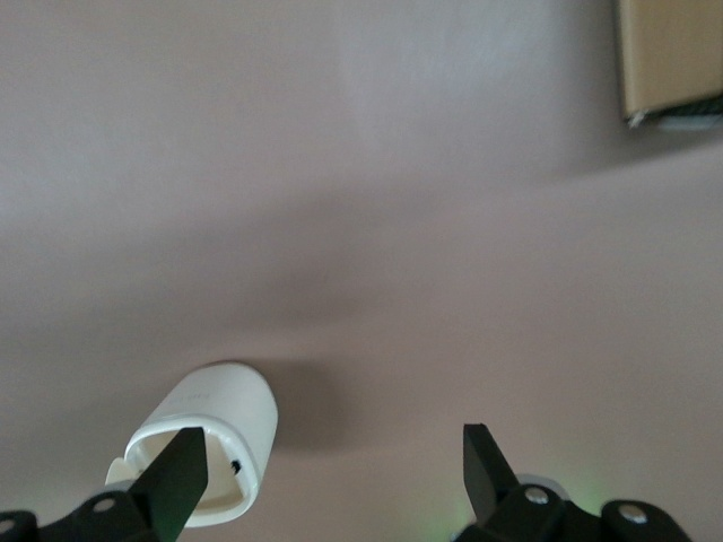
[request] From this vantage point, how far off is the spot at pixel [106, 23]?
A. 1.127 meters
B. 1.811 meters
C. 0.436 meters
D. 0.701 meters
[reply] C
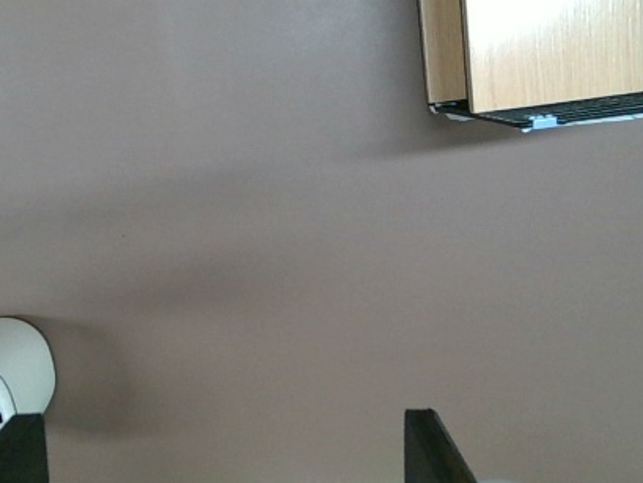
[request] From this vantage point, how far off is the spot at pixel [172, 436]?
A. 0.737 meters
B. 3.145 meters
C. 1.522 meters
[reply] A
